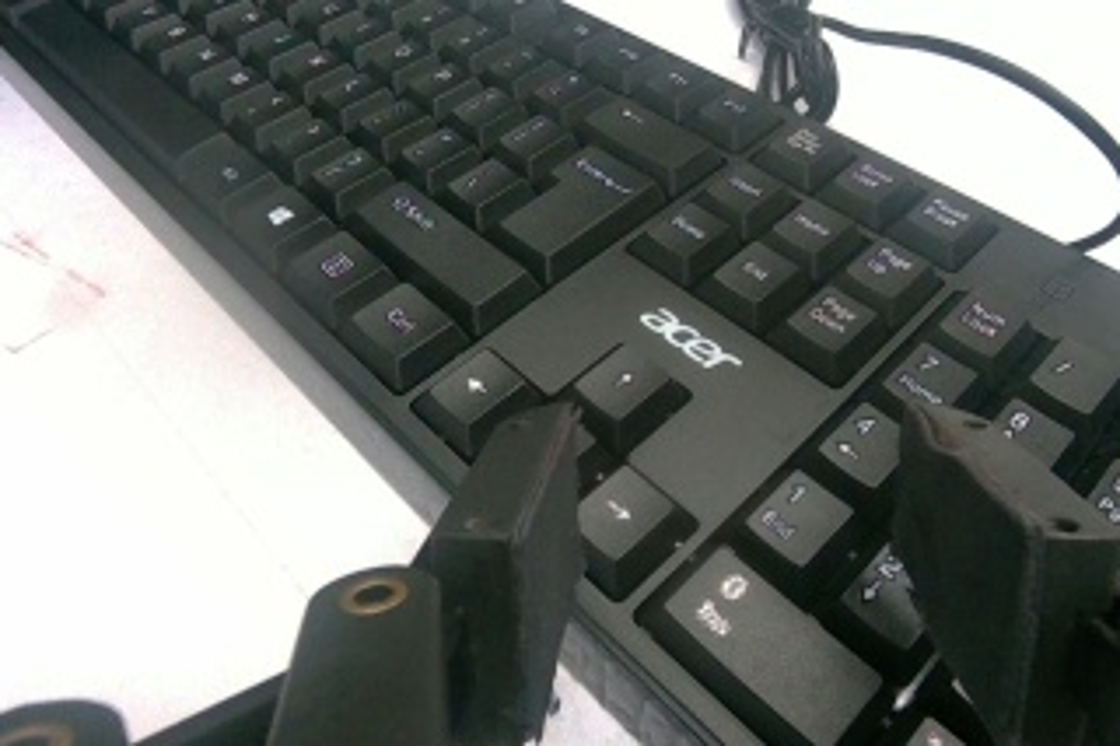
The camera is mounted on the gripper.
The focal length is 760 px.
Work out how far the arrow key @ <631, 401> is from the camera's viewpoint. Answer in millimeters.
roughly 138 mm
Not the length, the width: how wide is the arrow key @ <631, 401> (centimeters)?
roughly 1.7 cm
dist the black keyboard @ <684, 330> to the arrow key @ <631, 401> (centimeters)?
roughly 2.2 cm
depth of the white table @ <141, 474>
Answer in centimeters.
roughly 15.2 cm
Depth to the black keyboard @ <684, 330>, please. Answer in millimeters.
roughly 151 mm
